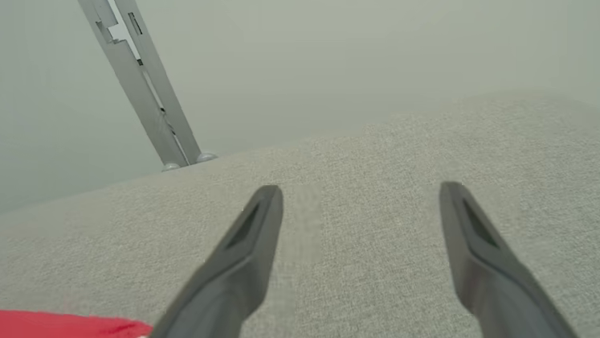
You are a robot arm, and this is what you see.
Question: does the spot at pixel 19,172 exceed 1000 mm in distance from the camera
Answer: nope

Question: what is the distance from camera to the spot at pixel 100,303 minus the distance to the spot at pixel 198,314
[millimeters]
Answer: 207 mm

Question: How long would a straight line from the spot at pixel 100,303 to the spot at pixel 198,314 be, in millimeters?
Answer: 245 mm

Question: I'm trying to tell which is farther from the camera, the spot at pixel 549,259 or the spot at pixel 308,89.
Answer: the spot at pixel 308,89

Question: Please report the distance between the lens and the spot at pixel 394,224. [millimeters]
Answer: 274 mm

Question: Give me the range from the camera to the spot at pixel 317,285. [millimeters]
Answer: 245 mm

